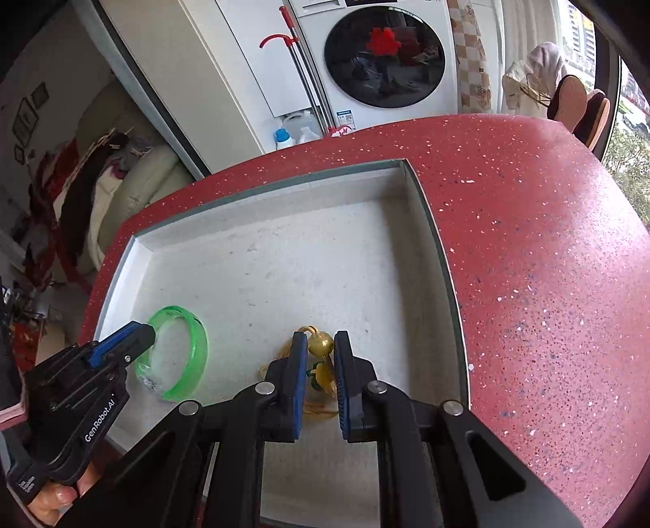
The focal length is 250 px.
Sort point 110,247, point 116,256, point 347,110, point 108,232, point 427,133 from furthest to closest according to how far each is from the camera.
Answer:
1. point 347,110
2. point 108,232
3. point 110,247
4. point 116,256
5. point 427,133

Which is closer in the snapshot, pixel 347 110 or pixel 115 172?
pixel 115 172

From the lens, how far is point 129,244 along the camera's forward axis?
22.0 centimetres

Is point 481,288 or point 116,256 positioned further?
point 116,256

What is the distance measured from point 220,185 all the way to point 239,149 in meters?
0.698

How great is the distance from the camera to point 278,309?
0.524ft

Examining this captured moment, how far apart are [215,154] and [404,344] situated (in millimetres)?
1003

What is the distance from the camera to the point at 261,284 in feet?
0.571

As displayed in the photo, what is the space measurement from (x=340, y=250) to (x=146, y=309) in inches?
7.77

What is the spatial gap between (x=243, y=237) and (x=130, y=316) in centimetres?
15.8

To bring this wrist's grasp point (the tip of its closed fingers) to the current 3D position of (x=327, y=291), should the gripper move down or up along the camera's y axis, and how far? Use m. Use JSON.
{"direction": "up", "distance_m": 0.028}

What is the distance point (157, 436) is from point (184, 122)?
1011mm

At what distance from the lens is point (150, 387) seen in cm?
15.2

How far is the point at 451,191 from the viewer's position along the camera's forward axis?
171 millimetres

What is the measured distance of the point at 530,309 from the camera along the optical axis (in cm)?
11.1

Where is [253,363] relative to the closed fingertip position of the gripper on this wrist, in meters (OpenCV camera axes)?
(-0.041, 0.017, 0.016)

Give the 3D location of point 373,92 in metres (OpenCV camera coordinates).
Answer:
(0.235, -0.781, 0.822)

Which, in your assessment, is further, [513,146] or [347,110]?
[347,110]

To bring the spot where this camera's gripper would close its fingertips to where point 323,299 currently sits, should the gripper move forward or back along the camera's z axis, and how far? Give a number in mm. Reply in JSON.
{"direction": "forward", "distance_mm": 25}

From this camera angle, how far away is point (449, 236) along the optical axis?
15.3cm

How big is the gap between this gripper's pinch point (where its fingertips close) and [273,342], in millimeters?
35

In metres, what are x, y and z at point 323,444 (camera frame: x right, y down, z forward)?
(0.003, 0.088, 0.110)

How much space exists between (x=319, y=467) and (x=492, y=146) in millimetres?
305

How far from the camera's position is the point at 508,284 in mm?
123

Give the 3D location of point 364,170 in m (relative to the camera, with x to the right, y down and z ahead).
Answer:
(0.033, -0.076, 0.163)

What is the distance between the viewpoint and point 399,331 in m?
0.131

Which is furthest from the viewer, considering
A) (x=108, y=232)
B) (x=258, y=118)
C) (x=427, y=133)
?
(x=258, y=118)
